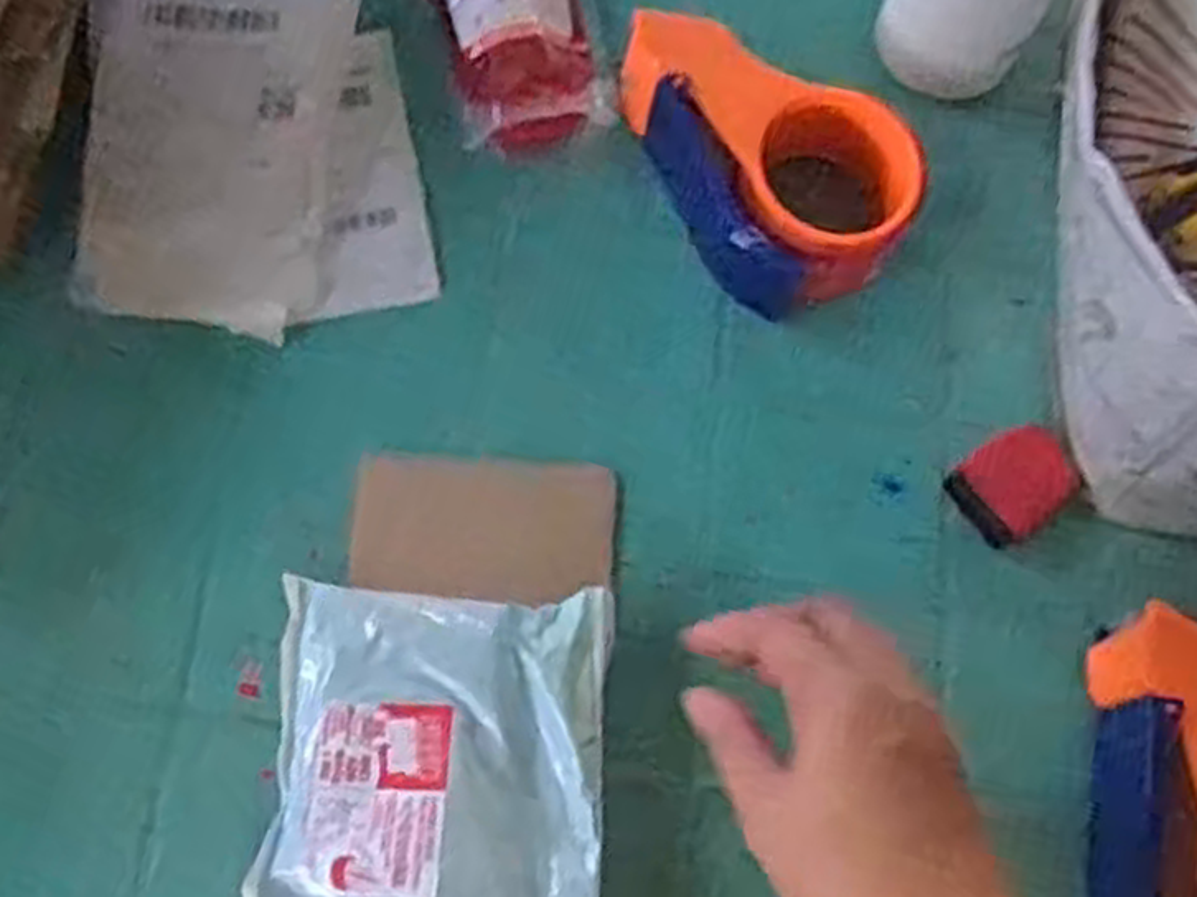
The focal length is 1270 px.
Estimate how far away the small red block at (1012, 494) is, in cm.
57.4
